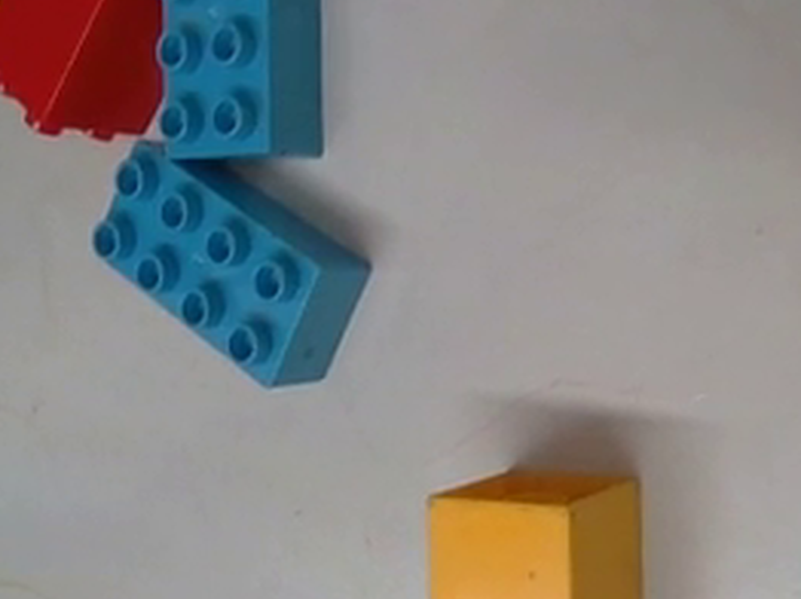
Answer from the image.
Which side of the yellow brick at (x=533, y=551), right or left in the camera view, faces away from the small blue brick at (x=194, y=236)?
Right.
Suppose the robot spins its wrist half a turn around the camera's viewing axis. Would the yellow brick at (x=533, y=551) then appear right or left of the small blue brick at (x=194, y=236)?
Left.
